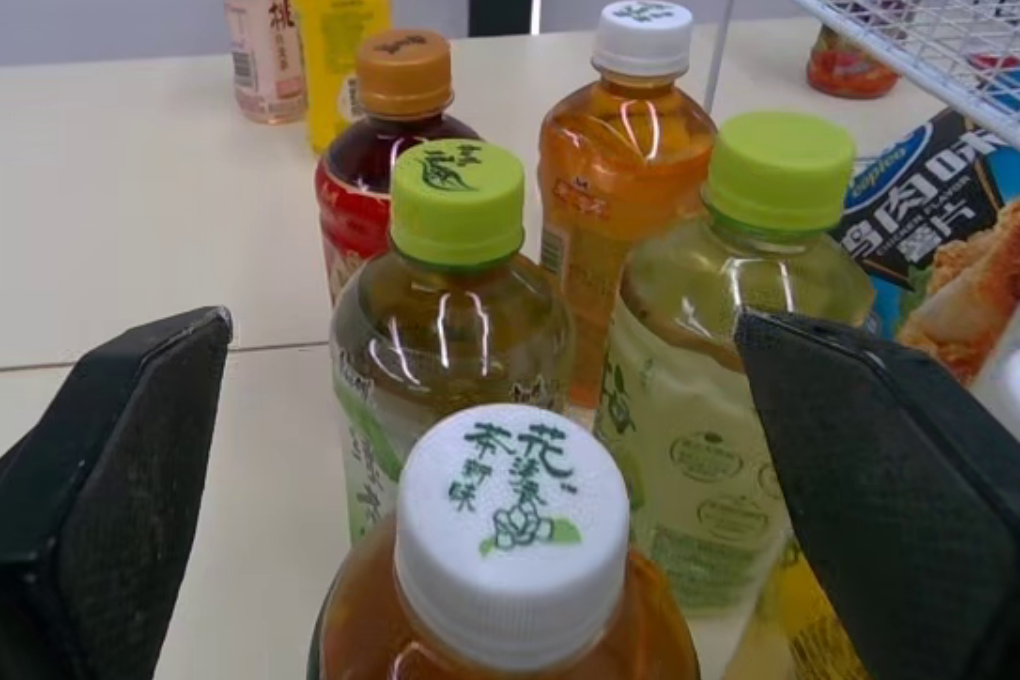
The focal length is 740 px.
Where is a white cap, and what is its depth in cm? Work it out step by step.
Position in the image: (513, 498)
Opposite edges: (505, 669), (518, 406)
Span in pixels = sqrt((518 - 505)**2 + (669 - 406)**2) = 263 px
Actual span ~ 3.3 cm
Distance from the camera = focal length * actual span / span in pixels = 740 * 3.3 / 263 = 9.3 cm
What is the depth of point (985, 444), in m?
0.063
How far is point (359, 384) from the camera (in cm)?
17.8
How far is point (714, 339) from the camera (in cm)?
17.5
